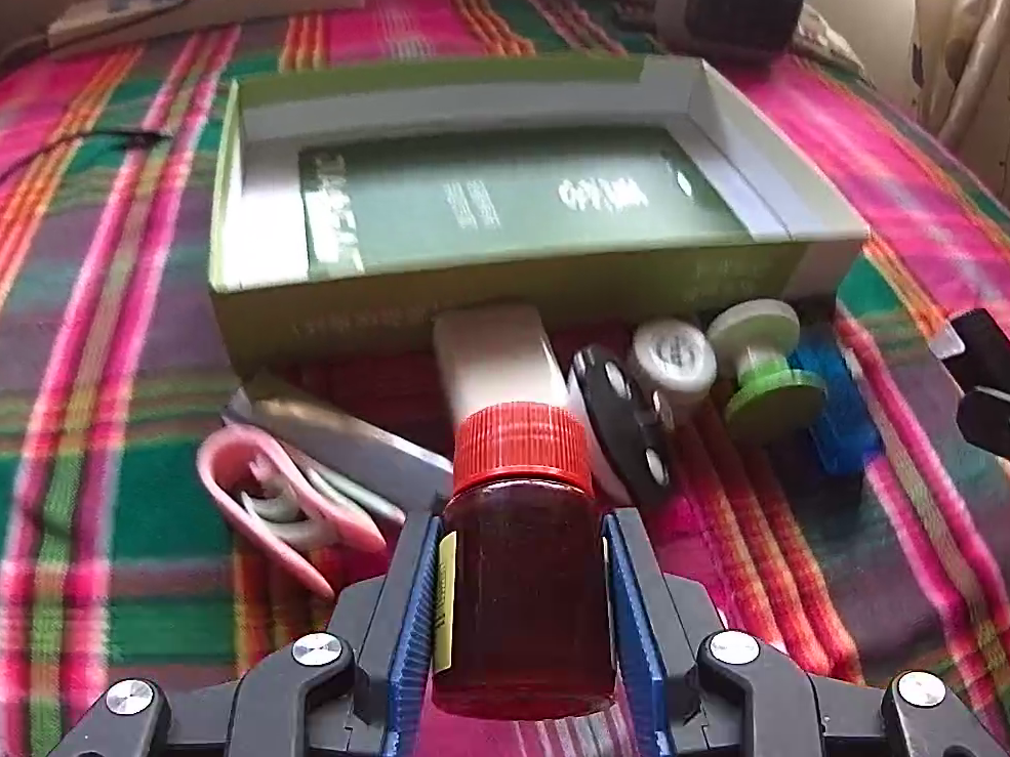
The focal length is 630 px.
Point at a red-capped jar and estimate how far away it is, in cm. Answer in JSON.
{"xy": [521, 615], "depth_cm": 9.2}
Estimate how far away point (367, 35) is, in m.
0.37
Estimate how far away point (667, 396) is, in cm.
18.1
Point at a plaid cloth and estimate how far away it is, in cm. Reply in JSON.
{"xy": [37, 545], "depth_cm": 13.7}
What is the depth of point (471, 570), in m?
0.10
